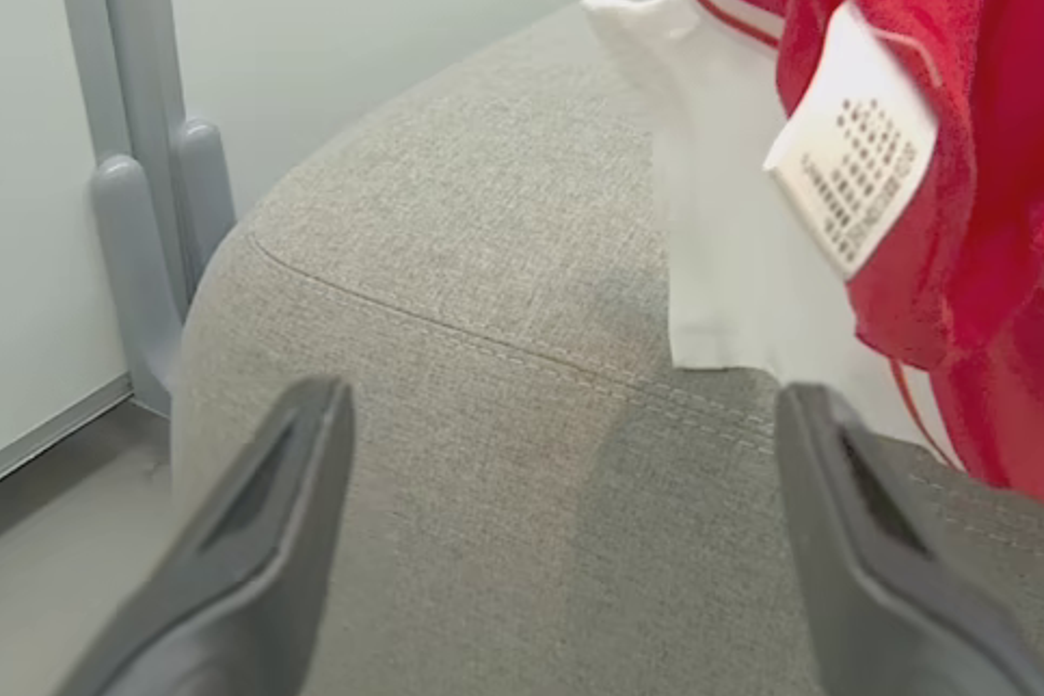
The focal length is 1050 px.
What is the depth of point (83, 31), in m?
0.631
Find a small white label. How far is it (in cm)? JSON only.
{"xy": [852, 150], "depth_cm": 15.3}
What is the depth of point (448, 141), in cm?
45.3
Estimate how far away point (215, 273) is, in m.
0.439
